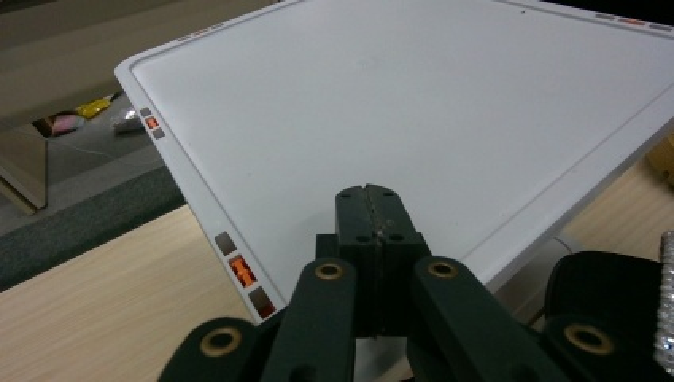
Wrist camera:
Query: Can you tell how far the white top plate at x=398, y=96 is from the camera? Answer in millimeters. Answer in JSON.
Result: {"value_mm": 183}
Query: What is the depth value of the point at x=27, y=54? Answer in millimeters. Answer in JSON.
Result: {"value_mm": 1152}
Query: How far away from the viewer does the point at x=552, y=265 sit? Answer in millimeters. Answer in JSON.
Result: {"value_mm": 258}
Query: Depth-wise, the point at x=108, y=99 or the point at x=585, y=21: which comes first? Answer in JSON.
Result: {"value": "point at x=585, y=21"}
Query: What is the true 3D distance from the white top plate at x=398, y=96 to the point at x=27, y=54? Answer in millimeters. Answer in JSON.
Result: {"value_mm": 1497}
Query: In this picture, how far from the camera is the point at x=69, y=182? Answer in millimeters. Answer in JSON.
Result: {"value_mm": 1544}
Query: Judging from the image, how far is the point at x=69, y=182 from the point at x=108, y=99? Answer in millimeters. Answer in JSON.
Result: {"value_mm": 759}
